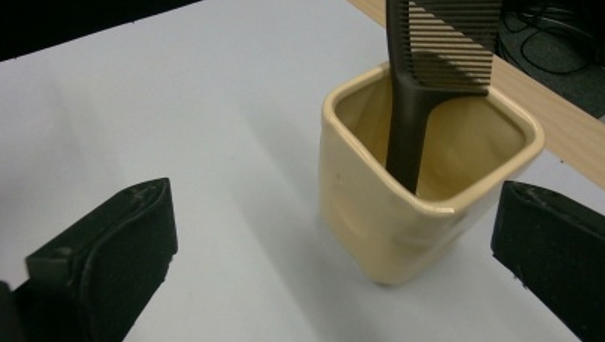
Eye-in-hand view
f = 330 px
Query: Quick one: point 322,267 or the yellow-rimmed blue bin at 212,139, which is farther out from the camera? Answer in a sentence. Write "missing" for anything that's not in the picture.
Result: missing
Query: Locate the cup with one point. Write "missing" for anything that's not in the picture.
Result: 408,216
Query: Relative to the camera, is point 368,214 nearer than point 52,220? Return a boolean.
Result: True
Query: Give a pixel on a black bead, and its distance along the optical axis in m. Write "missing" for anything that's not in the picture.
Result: missing
